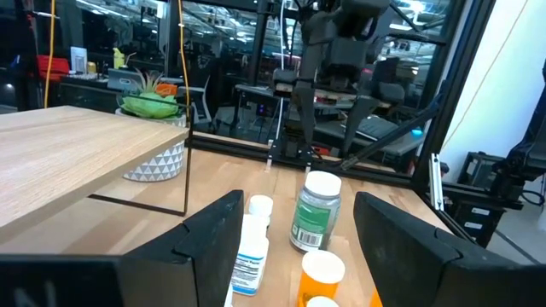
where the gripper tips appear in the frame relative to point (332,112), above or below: below
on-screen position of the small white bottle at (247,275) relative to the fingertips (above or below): below
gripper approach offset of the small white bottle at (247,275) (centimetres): 15.0
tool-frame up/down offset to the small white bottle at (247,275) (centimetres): 17.7 down
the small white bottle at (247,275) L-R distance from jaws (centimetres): 4.2 left
